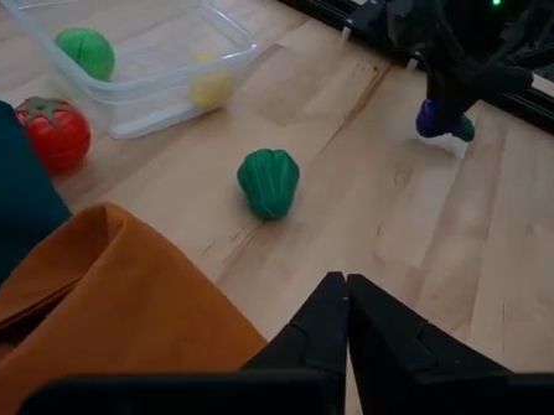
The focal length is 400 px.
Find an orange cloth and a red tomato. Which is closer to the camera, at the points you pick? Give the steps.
Orange cloth: pixel (105, 307), depth ≈ 17.2 cm
Red tomato: pixel (53, 123), depth ≈ 27.8 cm
Depths: 17.2 < 27.8
Closer to the camera: orange cloth
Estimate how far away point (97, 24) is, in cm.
44.7
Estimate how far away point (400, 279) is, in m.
0.327
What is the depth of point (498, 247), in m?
0.383
